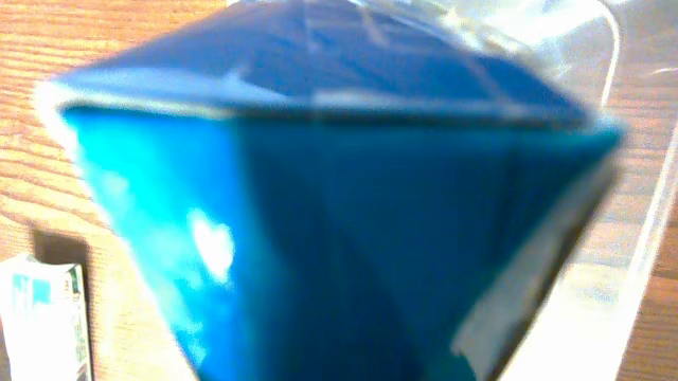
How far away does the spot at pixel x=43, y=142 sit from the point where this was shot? From where the picture was taken, the spot at pixel x=43, y=142 is about 0.25 metres away.
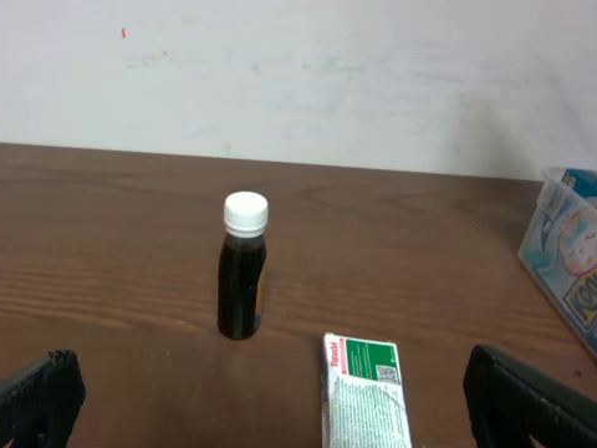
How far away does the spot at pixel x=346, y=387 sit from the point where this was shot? From where the picture was taken, the spot at pixel x=346, y=387 is about 0.25 metres away.
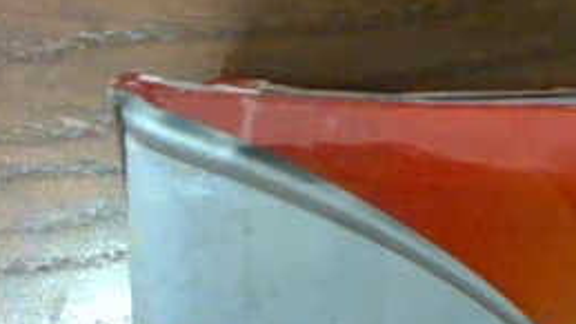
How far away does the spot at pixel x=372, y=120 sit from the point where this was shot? From where the picture was taken, the spot at pixel x=372, y=120 is about 0.06 metres away.
